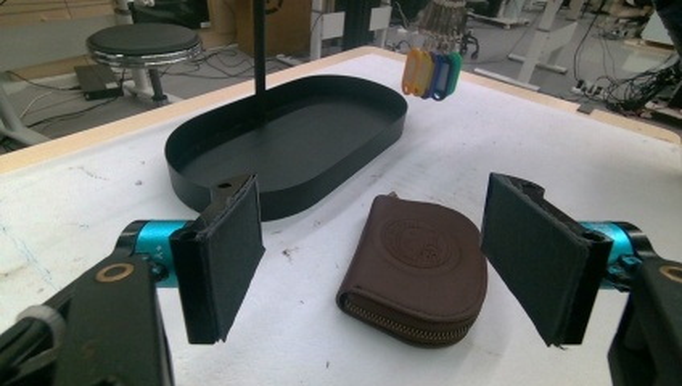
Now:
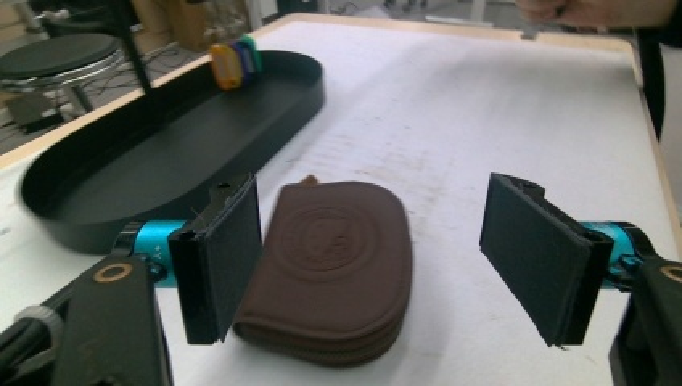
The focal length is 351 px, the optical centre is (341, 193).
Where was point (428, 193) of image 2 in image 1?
hidden
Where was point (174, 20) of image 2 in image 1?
[239, 24]
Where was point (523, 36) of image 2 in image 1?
[580, 109]
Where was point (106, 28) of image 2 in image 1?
[175, 19]
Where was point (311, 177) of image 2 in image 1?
[394, 193]
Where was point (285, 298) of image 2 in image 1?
[388, 281]
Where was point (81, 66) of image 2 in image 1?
[163, 53]
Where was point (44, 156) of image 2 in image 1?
[179, 130]
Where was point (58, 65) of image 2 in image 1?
[145, 48]
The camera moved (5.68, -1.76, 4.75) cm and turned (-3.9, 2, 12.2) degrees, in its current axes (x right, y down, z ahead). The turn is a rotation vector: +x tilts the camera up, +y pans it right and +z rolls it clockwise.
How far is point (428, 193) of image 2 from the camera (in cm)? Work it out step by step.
Same point in image 1: hidden, so can't triangulate
Estimated depth ≈ 25.6 cm
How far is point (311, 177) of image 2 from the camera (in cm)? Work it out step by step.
Same point in image 1: (394, 193)
Lens distortion: small
Without the rotation = (394, 193) rotated by (3.9, -2, -12.2) degrees = (378, 159)
Parallax in x = 378 − 311 = 67 px
Pixels from centre = 378 − 341 = 37 px
Depth = (focal length × move right − pixels from centre × move ahead) / parallax = (351 × 5.68 − 37 × 4.75) / 67 = (1993.68 − 175.75) / 67 = 1817.93 / 67 = 27.1 cm
